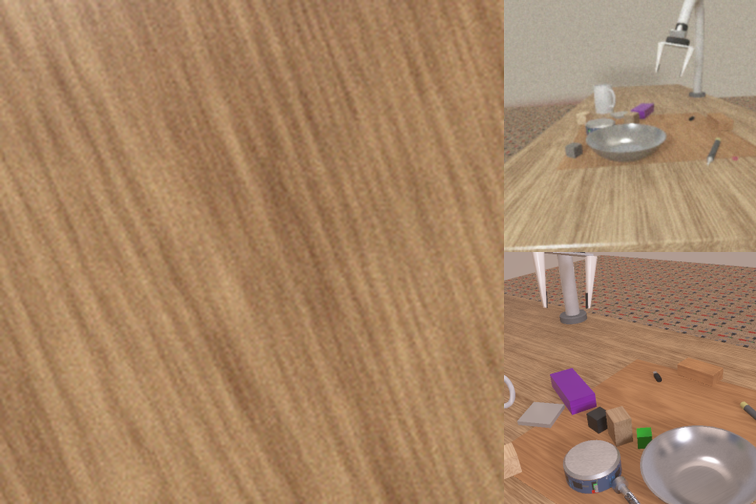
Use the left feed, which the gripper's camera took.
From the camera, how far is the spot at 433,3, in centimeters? 29.3 centimeters
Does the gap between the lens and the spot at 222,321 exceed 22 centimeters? yes
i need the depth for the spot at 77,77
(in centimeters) 26.7 centimeters
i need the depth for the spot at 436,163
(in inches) 11.9 inches
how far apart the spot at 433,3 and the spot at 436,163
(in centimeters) 4.8 centimeters
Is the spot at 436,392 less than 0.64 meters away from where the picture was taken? yes
